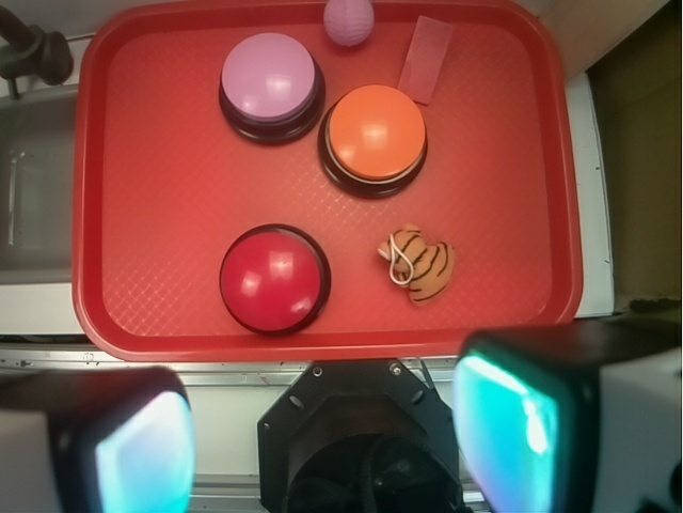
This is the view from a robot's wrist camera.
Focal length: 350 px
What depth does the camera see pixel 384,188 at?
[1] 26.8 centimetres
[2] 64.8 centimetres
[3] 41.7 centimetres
1
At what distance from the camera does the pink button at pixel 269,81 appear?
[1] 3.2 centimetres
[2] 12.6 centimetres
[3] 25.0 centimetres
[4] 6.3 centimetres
3
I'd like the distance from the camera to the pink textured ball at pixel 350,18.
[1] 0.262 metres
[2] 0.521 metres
1
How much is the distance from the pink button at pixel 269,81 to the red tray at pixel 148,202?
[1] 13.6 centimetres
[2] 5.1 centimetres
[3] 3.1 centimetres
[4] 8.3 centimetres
1
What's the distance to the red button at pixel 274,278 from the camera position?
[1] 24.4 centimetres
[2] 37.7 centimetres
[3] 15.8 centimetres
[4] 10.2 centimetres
1
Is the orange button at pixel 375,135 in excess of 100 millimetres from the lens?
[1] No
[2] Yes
2
